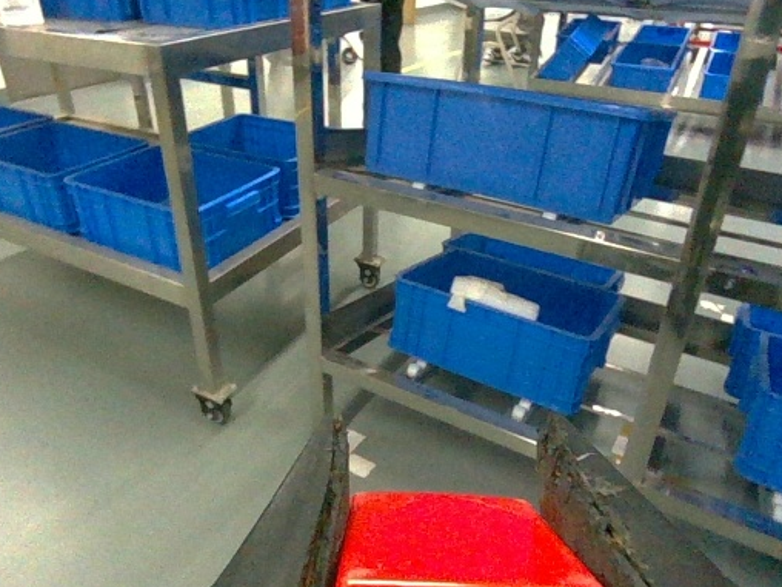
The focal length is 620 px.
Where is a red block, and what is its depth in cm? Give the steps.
Location: (430, 563)
Edges: (340, 563), (581, 563)
Size in pixels = 581 − 340 = 241 px
Physical size ≈ 3.1 cm
Distance = focal length × physical size ÷ size in pixels = 620 × 3.1 ÷ 241 = 8.0 cm
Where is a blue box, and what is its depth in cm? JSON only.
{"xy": [541, 362], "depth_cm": 118.4}
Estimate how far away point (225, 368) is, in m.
1.732
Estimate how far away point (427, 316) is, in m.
1.291
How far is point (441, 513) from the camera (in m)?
0.087
